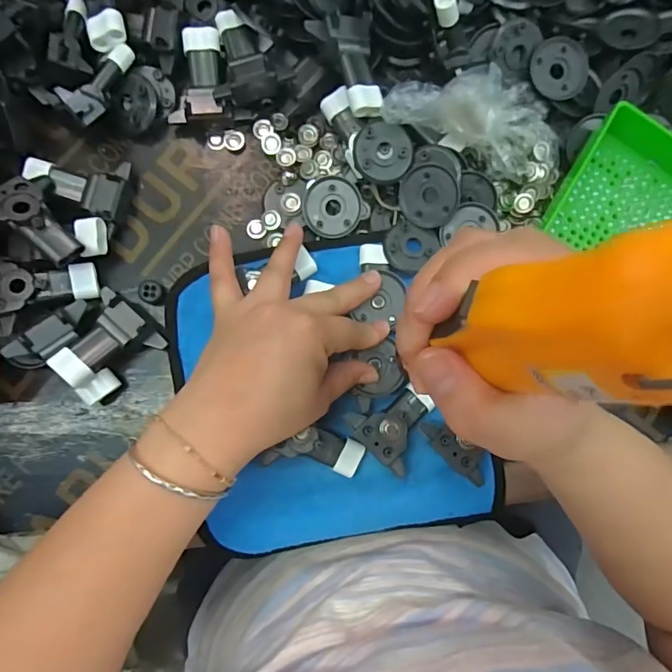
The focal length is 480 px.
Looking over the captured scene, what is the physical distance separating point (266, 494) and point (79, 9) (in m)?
0.361

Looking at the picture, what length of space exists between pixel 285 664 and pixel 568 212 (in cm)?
35.7

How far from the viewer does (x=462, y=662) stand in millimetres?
233

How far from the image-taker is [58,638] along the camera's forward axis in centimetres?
21.5

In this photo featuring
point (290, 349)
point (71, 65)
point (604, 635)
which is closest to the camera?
point (290, 349)

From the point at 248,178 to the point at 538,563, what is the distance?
1.242 ft

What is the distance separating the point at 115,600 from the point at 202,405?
0.100m

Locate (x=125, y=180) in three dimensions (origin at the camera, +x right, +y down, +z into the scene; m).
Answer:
(-0.147, -0.108, 0.355)

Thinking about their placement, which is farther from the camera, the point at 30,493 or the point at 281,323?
the point at 30,493

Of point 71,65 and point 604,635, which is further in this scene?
point 71,65

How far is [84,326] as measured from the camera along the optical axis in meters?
0.343

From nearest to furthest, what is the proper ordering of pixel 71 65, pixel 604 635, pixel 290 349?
pixel 290 349 < pixel 604 635 < pixel 71 65

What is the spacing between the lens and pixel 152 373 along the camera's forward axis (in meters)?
0.355

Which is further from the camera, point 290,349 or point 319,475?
point 319,475

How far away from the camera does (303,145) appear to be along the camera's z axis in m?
0.367

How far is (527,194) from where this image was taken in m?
0.355

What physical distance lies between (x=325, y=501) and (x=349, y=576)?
0.169 feet

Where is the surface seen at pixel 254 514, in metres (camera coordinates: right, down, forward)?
(-0.055, 0.125, 0.329)

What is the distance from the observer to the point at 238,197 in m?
0.368

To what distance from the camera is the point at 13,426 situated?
347mm

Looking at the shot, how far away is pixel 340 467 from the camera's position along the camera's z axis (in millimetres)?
329

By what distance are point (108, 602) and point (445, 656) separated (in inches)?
6.76

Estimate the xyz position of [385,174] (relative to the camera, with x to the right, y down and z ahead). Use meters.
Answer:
(0.036, -0.112, 0.342)
